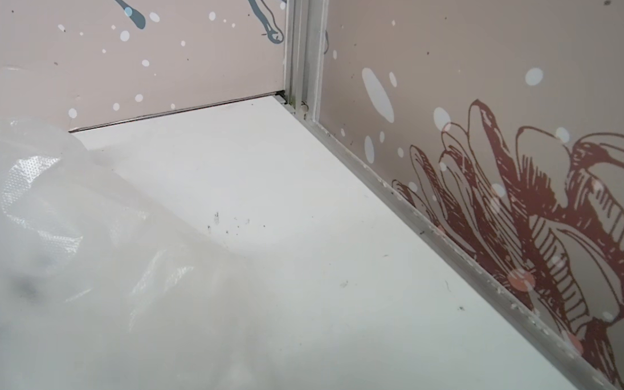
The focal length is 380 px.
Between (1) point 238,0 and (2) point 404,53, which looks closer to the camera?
(2) point 404,53

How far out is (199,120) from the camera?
1.418 feet

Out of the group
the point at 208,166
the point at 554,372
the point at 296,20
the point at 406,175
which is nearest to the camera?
the point at 554,372

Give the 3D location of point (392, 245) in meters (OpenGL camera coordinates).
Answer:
(0.057, -0.035, -0.304)

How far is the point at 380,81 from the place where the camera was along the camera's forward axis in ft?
1.33

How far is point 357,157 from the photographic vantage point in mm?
481

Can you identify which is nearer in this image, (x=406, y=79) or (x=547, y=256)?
(x=547, y=256)

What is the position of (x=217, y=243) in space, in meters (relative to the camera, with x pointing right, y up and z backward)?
(-0.073, -0.034, -0.286)

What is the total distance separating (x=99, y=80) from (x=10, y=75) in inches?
3.59

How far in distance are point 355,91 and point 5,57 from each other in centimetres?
38.3

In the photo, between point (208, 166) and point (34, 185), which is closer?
point (34, 185)

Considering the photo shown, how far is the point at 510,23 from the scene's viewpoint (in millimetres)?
273

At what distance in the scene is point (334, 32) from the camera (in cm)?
46.4

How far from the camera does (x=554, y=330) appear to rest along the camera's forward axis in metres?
0.31

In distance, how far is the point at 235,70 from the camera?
0.49 metres

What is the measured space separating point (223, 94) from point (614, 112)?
39.4 centimetres

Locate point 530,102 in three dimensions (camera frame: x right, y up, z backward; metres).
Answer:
(0.137, 0.055, -0.277)

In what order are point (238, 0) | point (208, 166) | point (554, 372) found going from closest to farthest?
point (554, 372), point (208, 166), point (238, 0)

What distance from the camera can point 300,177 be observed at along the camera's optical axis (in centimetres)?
36.2

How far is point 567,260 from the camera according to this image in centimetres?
28.9

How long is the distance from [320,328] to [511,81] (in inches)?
7.80

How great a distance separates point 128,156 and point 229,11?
211 mm

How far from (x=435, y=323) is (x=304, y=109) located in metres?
0.34
